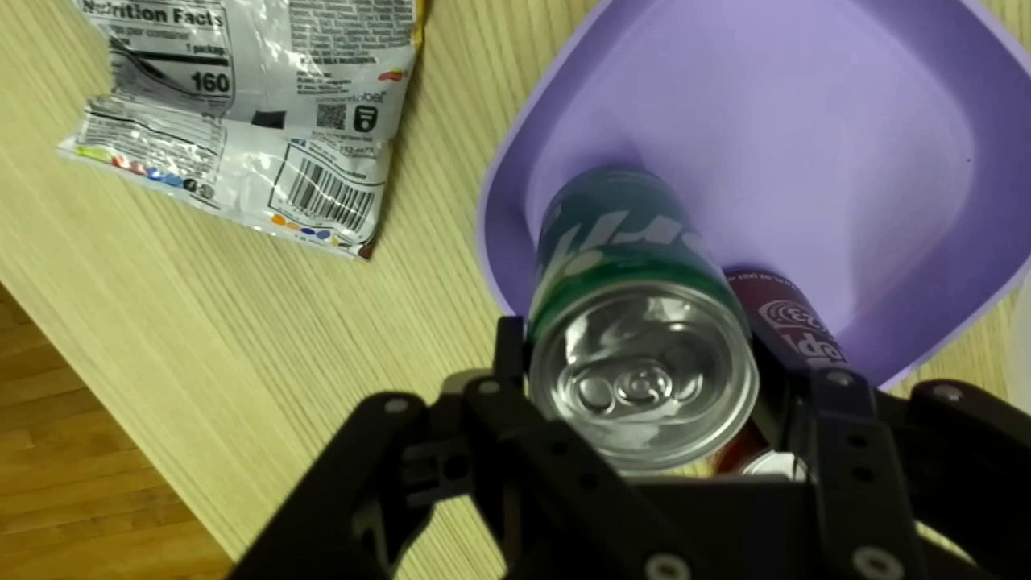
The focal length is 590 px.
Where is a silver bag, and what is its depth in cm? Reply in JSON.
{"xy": [242, 122], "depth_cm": 20.6}
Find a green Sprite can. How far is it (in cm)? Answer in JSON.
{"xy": [620, 242], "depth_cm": 15.2}
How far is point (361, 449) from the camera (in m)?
0.101
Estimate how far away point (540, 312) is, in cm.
14.8
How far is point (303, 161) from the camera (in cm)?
23.4
